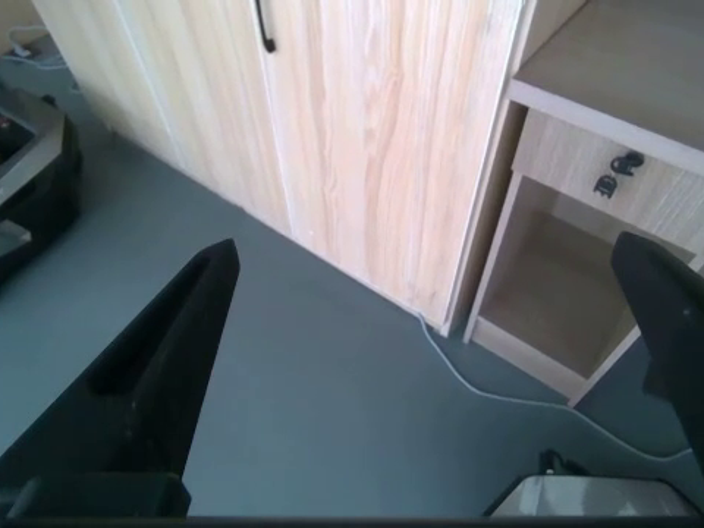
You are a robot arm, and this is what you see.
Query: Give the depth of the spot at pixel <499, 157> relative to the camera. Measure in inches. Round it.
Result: It's 28 inches away.
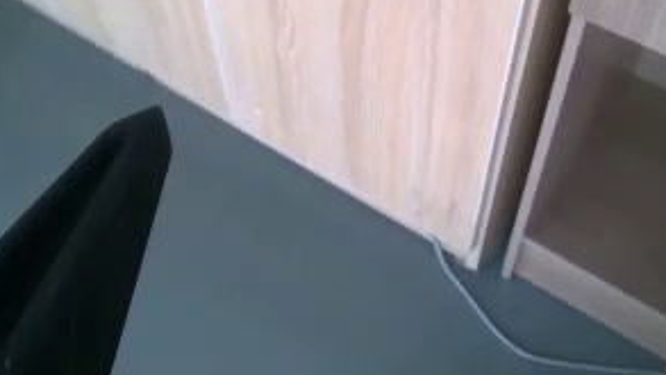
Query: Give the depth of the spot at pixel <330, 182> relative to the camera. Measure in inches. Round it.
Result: It's 52 inches away.
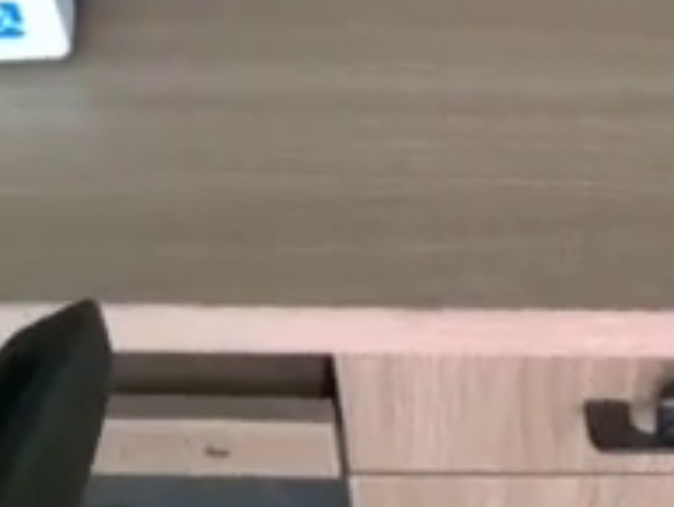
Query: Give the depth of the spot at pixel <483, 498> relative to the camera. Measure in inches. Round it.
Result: It's 22 inches away.
